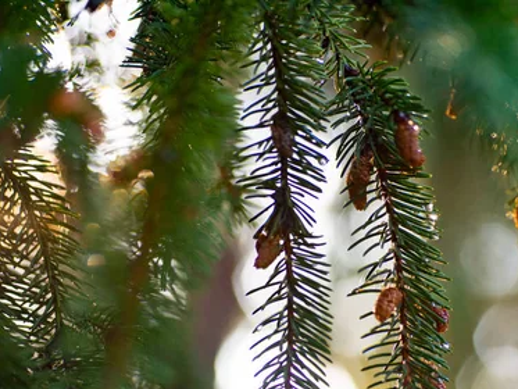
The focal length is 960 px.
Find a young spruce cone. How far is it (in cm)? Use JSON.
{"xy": [360, 178], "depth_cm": 38.1}
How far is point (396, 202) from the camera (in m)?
0.389
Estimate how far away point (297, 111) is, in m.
0.376
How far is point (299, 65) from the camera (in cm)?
37.3
